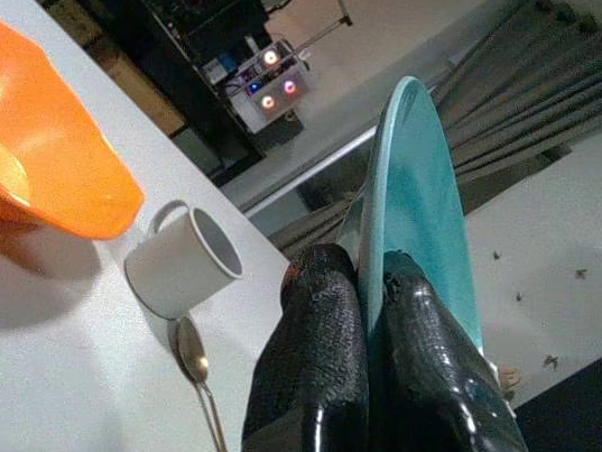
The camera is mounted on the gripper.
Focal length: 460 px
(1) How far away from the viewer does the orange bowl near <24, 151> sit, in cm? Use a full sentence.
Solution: Measured from the camera, the orange bowl near <24, 151> is 34.2 cm away.
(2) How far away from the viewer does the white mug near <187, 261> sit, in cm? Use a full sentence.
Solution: Measured from the camera, the white mug near <187, 261> is 39.1 cm away.
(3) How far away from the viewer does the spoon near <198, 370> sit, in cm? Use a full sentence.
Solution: Measured from the camera, the spoon near <198, 370> is 40.1 cm away.
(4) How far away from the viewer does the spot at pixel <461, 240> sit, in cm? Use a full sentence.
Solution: Measured from the camera, the spot at pixel <461, 240> is 22.9 cm away.
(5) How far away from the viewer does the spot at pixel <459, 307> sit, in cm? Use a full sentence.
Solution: Measured from the camera, the spot at pixel <459, 307> is 23.7 cm away.
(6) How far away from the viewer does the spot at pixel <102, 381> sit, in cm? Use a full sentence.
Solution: Measured from the camera, the spot at pixel <102, 381> is 28.8 cm away.
